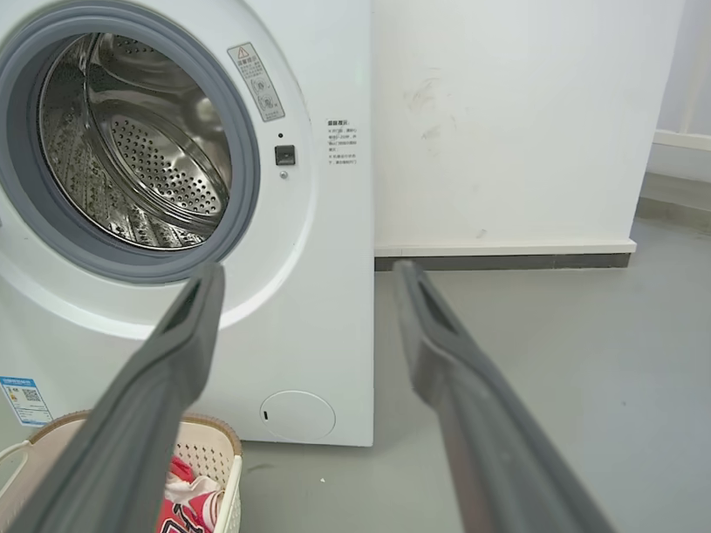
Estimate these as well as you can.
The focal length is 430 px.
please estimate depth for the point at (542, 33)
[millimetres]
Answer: 939
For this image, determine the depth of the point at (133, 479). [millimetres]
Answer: 62
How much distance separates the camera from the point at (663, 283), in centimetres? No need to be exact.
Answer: 114
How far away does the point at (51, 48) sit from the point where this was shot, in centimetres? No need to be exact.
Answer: 43
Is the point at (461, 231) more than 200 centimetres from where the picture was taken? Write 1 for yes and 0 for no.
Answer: 0
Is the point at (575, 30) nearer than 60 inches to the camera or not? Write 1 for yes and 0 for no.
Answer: 1
